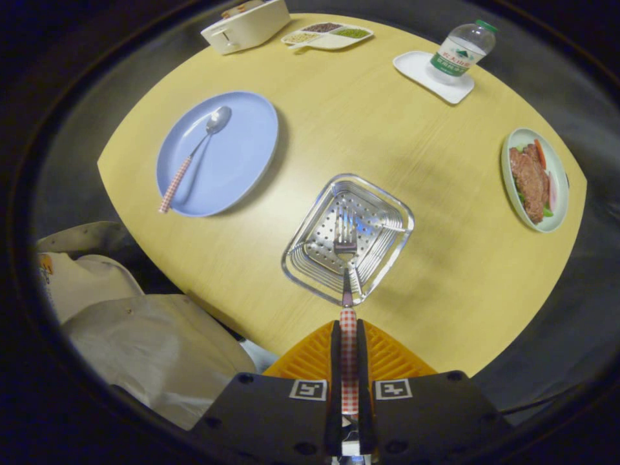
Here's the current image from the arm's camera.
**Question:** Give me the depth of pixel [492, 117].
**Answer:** roughly 7.7 in

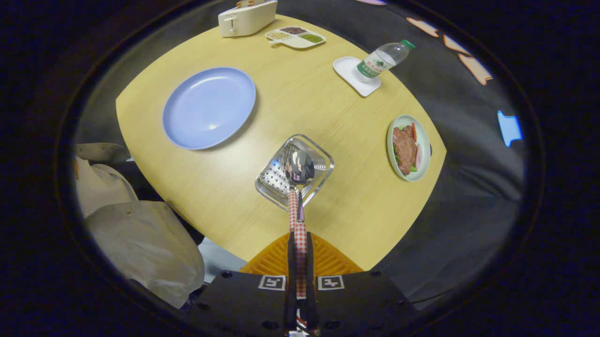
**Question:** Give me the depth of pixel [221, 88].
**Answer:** roughly 9.6 in

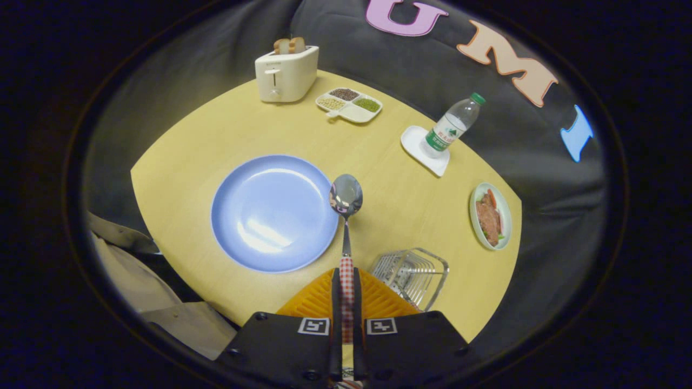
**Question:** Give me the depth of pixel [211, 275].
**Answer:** roughly 8.1 in

